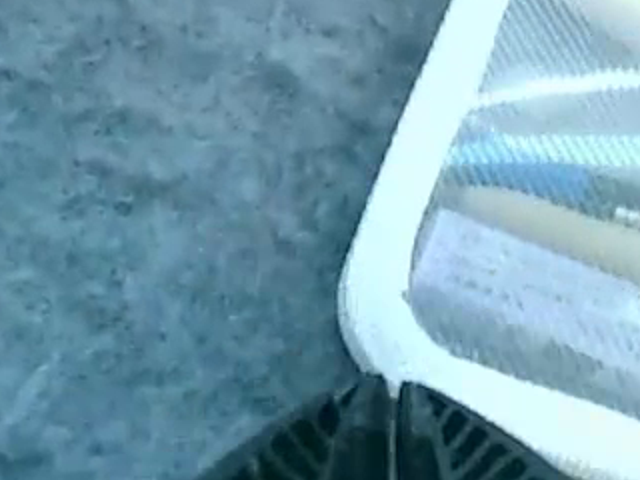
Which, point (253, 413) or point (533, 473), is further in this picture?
point (253, 413)

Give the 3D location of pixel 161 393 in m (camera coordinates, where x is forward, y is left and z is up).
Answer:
(0.162, 0.027, -0.026)

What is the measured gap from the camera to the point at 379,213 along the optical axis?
15.9cm

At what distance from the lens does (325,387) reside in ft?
0.533

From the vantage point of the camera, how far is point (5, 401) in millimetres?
161

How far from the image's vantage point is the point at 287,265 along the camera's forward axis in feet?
0.562

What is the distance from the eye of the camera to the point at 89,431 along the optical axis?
159 millimetres

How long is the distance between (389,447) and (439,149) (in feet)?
0.212

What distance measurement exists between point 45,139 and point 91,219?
0.063 ft

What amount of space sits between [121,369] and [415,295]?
5.2cm

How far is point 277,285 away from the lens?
0.170 metres

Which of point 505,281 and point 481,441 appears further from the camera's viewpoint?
point 505,281

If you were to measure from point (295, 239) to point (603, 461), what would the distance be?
6.9 cm

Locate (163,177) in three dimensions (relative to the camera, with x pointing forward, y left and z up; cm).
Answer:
(17.8, 2.9, 1.2)

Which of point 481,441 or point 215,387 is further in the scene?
point 215,387

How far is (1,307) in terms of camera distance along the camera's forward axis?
0.167m

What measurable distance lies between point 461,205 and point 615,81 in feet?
0.135

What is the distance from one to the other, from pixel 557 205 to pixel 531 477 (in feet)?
0.242

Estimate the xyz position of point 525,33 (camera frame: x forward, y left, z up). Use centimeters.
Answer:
(17.8, -4.1, 4.2)

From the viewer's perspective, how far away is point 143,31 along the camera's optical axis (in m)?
0.191

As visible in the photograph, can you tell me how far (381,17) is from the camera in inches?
7.67
